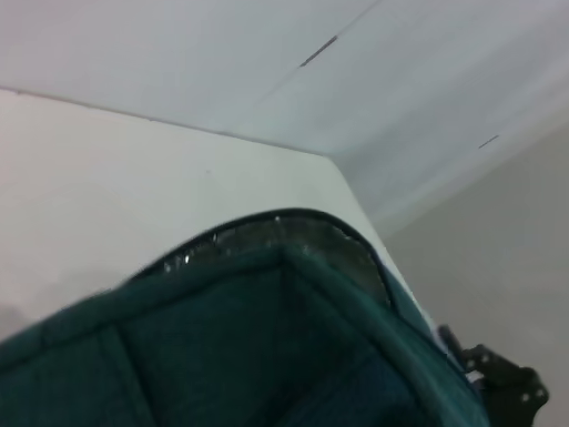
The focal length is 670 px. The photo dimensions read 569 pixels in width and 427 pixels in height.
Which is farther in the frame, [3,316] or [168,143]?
[168,143]

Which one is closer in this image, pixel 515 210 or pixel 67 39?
pixel 67 39

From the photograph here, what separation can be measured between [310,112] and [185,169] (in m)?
0.192

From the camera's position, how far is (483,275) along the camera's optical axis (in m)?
1.637

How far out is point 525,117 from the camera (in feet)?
4.030

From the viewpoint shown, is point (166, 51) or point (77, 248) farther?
point (166, 51)

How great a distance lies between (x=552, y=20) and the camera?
827mm

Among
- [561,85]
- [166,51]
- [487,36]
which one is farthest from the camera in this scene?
[561,85]

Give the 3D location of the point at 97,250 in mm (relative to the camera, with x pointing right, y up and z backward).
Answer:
(-117, -23, -427)

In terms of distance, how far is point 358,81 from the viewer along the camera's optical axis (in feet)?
2.294

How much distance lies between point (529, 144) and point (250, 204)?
1111 mm

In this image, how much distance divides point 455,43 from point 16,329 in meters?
0.561

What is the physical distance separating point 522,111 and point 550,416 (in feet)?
2.682

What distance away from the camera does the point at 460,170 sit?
1.396 metres

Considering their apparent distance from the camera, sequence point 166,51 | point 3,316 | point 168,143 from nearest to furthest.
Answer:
point 3,316 → point 166,51 → point 168,143

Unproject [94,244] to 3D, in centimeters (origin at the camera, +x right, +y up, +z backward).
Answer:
(-11.9, -2.0, -42.8)

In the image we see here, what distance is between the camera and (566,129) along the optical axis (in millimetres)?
1548

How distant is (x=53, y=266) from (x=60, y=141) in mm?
104

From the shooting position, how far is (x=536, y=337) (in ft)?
5.246

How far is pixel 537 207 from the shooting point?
158.0 cm

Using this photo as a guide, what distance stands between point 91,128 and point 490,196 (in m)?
1.294

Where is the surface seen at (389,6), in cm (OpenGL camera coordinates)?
(9.0, 17.8, -58.6)

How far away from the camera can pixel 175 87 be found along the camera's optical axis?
0.534 meters
